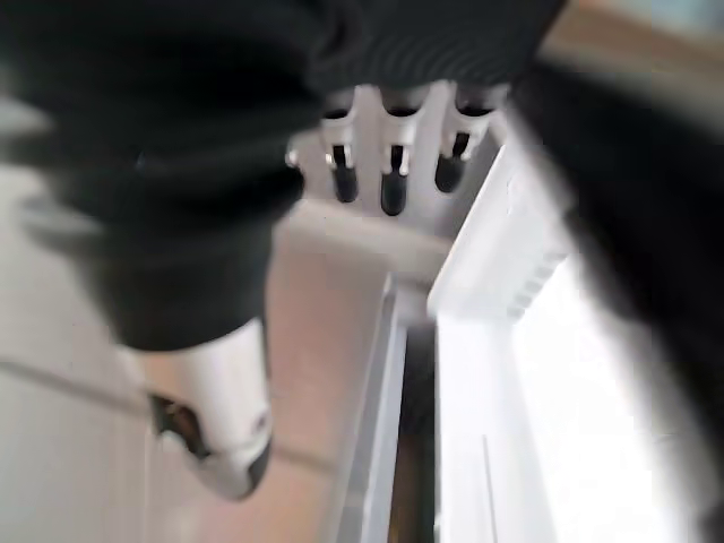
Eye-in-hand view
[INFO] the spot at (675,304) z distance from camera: 9.7 centimetres.
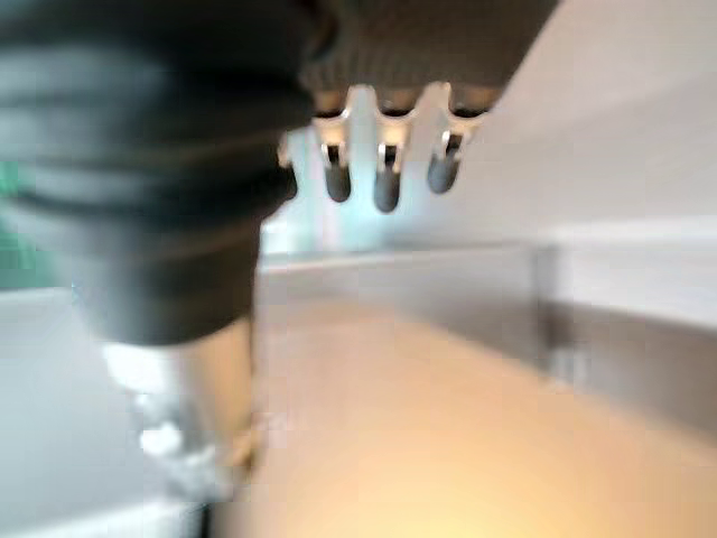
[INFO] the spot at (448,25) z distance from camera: 6.3 centimetres.
